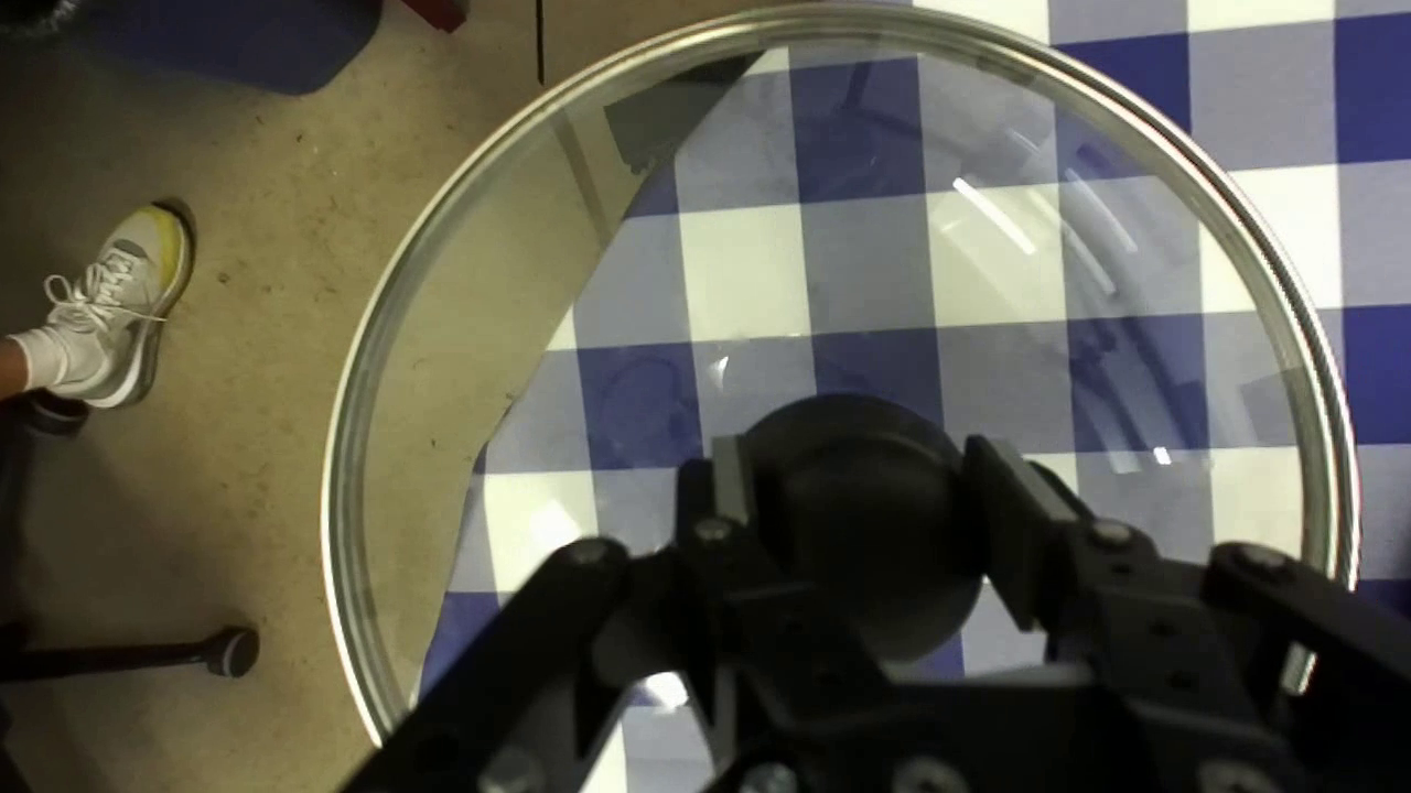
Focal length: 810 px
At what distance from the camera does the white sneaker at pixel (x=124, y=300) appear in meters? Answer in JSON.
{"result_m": 1.150}
